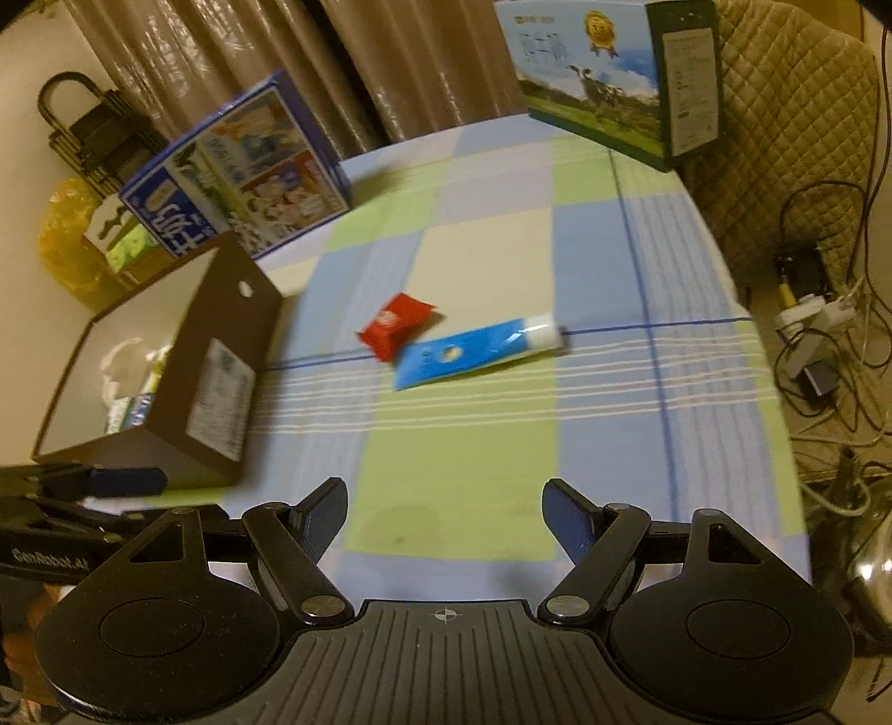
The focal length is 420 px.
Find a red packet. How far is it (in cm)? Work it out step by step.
Pixel: (404, 313)
Endpoints: (372, 349), (420, 301)
Span in the image = √((420 − 372)² + (349 − 301)²) = 68 px
Actual span ≈ 6.2 cm
Distance from the camera = focal length × actual span ÷ span in the image = 420 × 6.2 ÷ 68 = 38.3 cm
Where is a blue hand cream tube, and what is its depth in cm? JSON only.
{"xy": [469, 351], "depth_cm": 33.2}
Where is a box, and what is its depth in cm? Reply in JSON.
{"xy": [624, 74], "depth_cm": 32.0}
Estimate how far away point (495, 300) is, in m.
0.362
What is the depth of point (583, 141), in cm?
46.2
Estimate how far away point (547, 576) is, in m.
0.227
